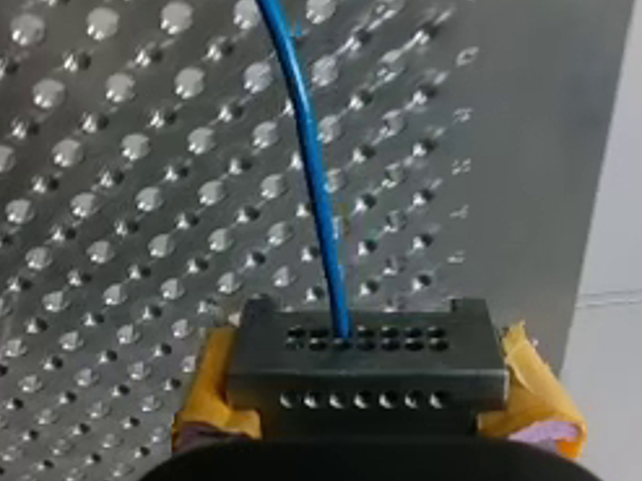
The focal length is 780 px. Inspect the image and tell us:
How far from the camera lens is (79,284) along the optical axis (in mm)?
274

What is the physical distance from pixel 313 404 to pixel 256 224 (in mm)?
155

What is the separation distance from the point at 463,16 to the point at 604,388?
3.218 ft

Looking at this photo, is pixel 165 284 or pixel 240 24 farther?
pixel 165 284

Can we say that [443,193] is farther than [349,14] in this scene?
Yes

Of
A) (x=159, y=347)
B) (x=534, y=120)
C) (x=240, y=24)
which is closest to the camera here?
(x=240, y=24)

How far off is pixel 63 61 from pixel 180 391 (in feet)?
0.467

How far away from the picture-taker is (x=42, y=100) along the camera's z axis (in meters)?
0.230

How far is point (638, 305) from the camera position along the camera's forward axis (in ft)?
3.982

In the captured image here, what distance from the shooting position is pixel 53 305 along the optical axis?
28.1cm

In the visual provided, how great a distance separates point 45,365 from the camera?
0.298 meters

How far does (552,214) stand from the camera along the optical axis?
0.274 meters

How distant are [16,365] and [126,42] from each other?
0.138 metres

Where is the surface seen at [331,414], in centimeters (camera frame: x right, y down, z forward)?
(0.2, 2.6, 11.5)

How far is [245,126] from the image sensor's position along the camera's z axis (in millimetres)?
241

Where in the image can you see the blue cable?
[300,107]

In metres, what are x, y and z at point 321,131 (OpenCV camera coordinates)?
(0.000, -0.034, 0.245)

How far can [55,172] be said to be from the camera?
24.6 centimetres
